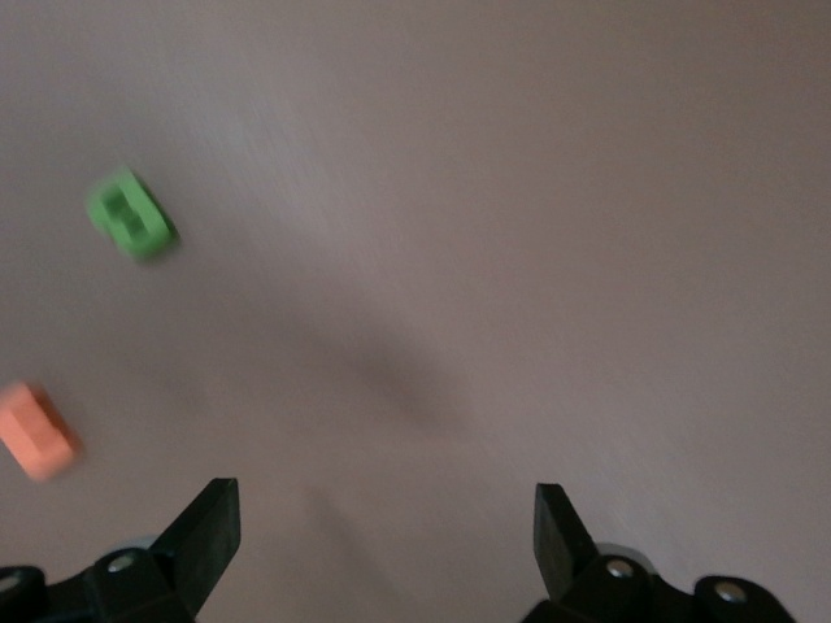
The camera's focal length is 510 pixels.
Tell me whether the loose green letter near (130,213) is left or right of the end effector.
Left.

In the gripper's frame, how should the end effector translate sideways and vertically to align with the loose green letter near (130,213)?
4.3in to the left; 4.0in up.

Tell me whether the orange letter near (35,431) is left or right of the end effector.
Left.

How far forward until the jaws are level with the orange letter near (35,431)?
1.5in.

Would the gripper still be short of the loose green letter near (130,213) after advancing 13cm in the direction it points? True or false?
False.

